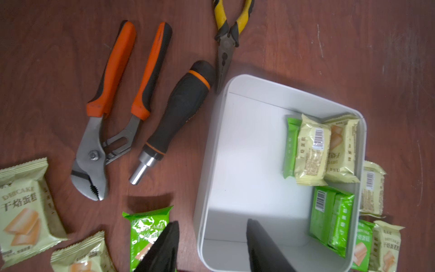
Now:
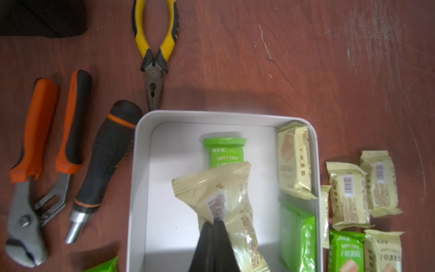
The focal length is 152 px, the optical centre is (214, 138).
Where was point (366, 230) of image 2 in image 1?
[375, 221]
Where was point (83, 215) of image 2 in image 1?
[152, 159]
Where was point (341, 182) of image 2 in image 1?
[365, 176]
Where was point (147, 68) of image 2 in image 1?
[222, 38]
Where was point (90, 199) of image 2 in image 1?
[160, 146]
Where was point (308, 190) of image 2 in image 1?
[352, 173]
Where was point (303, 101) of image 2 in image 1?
[343, 102]
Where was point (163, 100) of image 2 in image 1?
[228, 72]
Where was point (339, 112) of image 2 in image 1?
[369, 118]
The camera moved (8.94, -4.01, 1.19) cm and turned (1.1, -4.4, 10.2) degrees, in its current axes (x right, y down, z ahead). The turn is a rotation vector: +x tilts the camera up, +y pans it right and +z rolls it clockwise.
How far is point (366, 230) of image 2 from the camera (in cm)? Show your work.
Match in image 1: (375, 221)
Lens distortion: small, but non-square pixels can throw off triangulation
Estimated depth ≈ 21.7 cm
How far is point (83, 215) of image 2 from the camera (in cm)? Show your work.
Match in image 1: (152, 159)
Lens distortion: small, but non-square pixels can throw off triangulation
Estimated depth ≈ 16.1 cm
